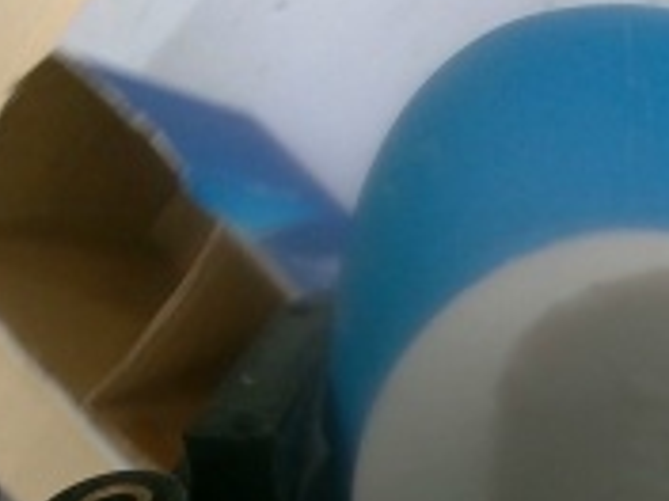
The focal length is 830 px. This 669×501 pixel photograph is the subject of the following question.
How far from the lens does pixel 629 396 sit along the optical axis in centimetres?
5.8

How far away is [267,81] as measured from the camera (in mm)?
497

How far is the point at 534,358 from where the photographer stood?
6.0 cm

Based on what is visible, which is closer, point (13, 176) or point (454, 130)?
point (454, 130)

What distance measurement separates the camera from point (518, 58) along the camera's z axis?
0.09 m

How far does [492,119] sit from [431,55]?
39.7 centimetres

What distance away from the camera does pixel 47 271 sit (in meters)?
0.42

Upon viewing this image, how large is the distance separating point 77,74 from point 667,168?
1.148 ft

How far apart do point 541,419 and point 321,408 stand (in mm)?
31

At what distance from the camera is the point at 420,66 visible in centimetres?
46.5

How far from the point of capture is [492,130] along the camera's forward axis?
7.8 centimetres

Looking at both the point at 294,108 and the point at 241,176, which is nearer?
the point at 241,176

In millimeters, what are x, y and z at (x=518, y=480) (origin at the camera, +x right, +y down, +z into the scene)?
(14, 17, 60)

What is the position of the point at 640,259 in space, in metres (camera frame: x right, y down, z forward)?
(0.023, 0.001, 0.059)

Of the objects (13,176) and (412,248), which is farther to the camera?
(13,176)

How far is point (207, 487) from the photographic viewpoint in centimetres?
7.6

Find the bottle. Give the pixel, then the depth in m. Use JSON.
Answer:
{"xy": [617, 187], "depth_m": 0.066}

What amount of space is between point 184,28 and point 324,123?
0.329 feet
